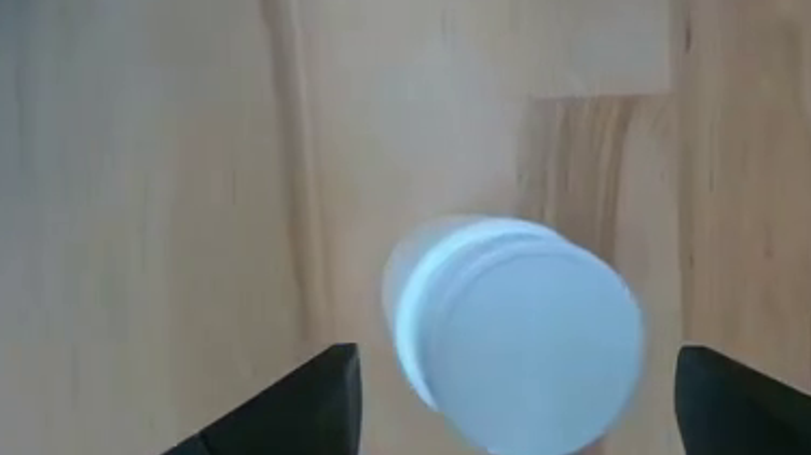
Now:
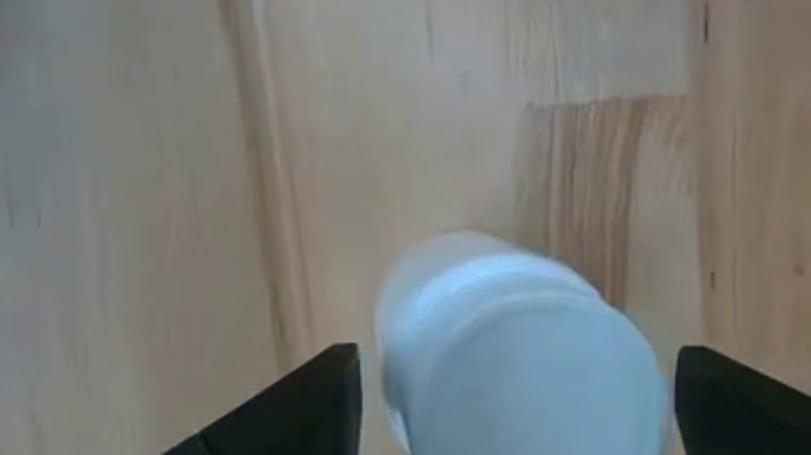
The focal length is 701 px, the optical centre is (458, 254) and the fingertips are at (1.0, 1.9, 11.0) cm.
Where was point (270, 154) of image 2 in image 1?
[300, 137]
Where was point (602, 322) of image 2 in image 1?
[588, 268]
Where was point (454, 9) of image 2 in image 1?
[467, 11]
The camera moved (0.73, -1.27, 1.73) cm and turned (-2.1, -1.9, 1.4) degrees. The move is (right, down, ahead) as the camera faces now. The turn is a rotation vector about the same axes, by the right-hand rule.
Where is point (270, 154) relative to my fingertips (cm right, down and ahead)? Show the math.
In image 1: (300, 137)
Lens distortion: small
Without the rotation = (300, 137) rotated by (2.1, 1.9, -1.4) degrees = (320, 115)
Parallax in x = 320 - 270 = 50 px
Pixels from centre = 320 - 458 = -138 px
Depth = (focal length · move right - pixels from centre · move ahead) / parallax = (701 · 0.73 - (-138) · 1.73) / 50 = (511.73 - (-238.74)) / 50 = 750.47 / 50 = 15.0 cm
Right of the camera = (x - centre x) · depth / focal length = (270 - 458) · 15.0 / 701 = -4.0 cm
Down from the camera = (y - centre y) · depth / focal length = (154 - 254) · 15.0 / 701 = -2.1 cm
From the fingertips = (right, down, depth) - fingertips = (-4.0, -2.1, 15.0) - (1.0, 1.9, 11.0) = (-5.0, -4.0, 4.0) cm
Between the fingers? no
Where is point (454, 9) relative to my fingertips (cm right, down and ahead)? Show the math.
In image 1: (467, 11)
Lens distortion: small
Without the rotation = (467, 11) rotated by (2.1, 1.9, -1.4) degrees = (484, -19)
Parallax in x = 484 - 454 = 30 px
Pixels from centre = 484 - 458 = 26 px
Depth = (focal length · move right - pixels from centre · move ahead) / parallax = (701 · 0.73 - 26 · 1.73) / 30 = (511.73 - 44.98) / 30 = 466.75 / 30 = 15.6 cm
Right of the camera = (x - centre x) · depth / focal length = (454 - 458) · 15.6 / 701 = -0.1 cm
Down from the camera = (y - centre y) · depth / focal length = (9 - 254) · 15.6 / 701 = -5.5 cm
From the fingertips = (right, down, depth) - fingertips = (-0.1, -5.5, 15.6) - (1.0, 1.9, 11.0) = (-1.1, -7.4, 4.6) cm
Between the fingers? no
